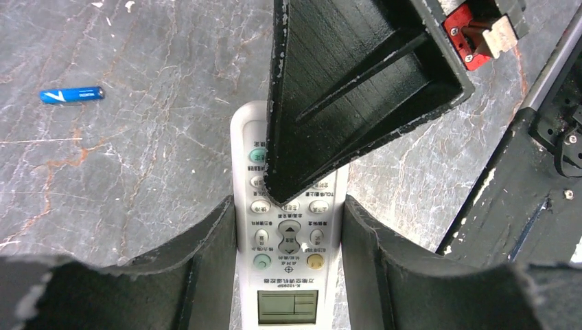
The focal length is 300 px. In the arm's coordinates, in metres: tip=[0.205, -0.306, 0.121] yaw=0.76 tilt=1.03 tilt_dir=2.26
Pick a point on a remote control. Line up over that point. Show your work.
Remote control: at (287, 235)
Spot straight below the gripper: (277, 207)
Error right in the image ≈ -0.002 m
Error up in the image ≈ -0.014 m
Image right, in the arm's axes = (cos(yaw), sin(yaw)) = (cos(0.76), sin(0.76)) = (0.725, 0.689)
Image up, in the arm's axes = (-sin(yaw), cos(yaw)) = (-0.689, 0.725)
Move = error right · image right + error up · image up = -0.002 · (0.725, 0.689) + (-0.014) · (-0.689, 0.725) = (0.008, -0.012) m
New position = tip + move = (0.205, -0.306) + (0.008, -0.012) = (0.213, -0.318) m
Distance to move = √(0.008² + (-0.012)²) = 0.014 m
Already lined up (within 0.02 m)? 0.014 < 0.02, so yes
